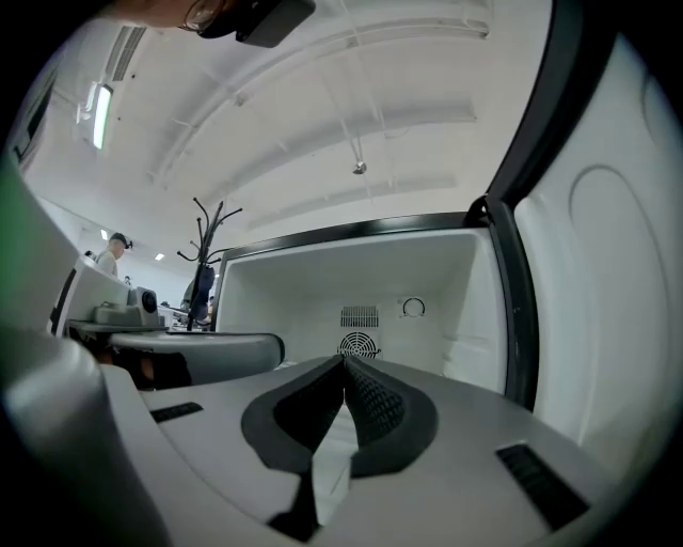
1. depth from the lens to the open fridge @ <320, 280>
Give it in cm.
29cm
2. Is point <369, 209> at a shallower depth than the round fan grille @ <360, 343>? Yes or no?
no
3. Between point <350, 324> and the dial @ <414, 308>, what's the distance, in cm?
15cm
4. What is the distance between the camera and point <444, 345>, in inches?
10in
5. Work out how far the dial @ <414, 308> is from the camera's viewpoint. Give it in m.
0.32m
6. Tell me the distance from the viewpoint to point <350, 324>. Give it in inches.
14in
